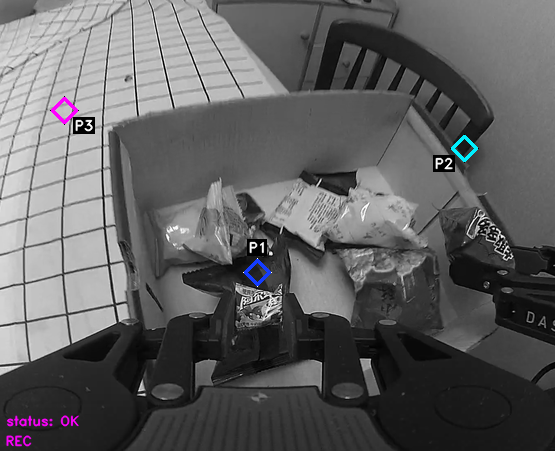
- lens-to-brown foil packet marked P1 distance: 20.2 cm
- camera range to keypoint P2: 63.1 cm
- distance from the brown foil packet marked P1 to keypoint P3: 36.8 cm
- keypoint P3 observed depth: 33.2 cm
